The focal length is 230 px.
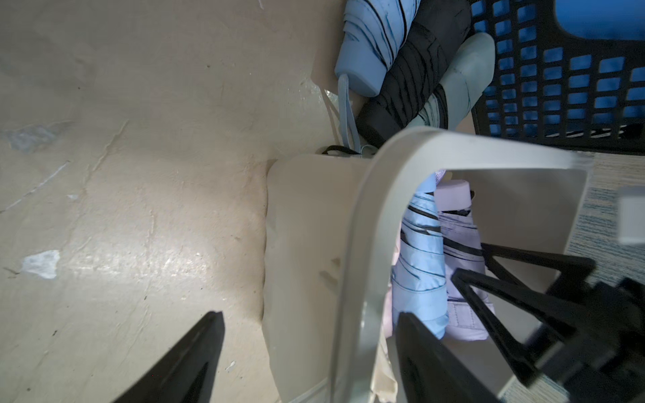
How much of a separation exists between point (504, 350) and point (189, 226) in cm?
25.2

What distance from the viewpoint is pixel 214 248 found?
0.18 meters

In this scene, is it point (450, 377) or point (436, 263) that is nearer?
point (450, 377)

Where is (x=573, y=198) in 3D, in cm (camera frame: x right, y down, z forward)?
(24.6, 0.3, 21.2)

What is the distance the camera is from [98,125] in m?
0.13

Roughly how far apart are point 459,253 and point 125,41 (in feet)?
0.95

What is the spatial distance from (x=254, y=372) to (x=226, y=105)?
0.24 m

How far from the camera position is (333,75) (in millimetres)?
205

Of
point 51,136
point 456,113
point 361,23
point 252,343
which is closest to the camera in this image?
point 51,136

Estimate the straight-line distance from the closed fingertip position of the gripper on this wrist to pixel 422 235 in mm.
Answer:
134

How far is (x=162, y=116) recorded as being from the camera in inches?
5.82

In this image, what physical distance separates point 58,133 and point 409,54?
0.26 metres

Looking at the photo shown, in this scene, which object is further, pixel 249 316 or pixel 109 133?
pixel 249 316

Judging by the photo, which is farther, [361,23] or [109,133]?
[361,23]

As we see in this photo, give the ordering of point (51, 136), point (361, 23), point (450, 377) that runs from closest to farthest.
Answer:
point (450, 377)
point (51, 136)
point (361, 23)

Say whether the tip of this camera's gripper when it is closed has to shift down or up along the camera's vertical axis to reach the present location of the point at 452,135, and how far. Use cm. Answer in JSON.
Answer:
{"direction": "up", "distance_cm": 6.9}

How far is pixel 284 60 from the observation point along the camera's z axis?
0.18 meters

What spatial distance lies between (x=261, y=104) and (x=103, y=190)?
0.383 feet

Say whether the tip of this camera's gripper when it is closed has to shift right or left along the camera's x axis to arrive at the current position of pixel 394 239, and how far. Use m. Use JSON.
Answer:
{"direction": "right", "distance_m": 0.024}

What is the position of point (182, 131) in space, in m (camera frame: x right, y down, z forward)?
(-0.089, -0.041, 0.155)

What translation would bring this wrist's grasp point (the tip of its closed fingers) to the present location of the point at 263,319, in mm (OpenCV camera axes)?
(-46, 59, 119)

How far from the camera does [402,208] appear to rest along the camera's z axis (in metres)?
0.07

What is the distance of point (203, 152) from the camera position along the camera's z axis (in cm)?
16.5

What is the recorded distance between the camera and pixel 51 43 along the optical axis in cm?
11.7

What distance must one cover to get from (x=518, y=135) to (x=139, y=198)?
450mm

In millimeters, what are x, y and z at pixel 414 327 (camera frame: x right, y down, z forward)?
(40, 48, 87)

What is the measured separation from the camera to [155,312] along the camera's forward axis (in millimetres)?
171
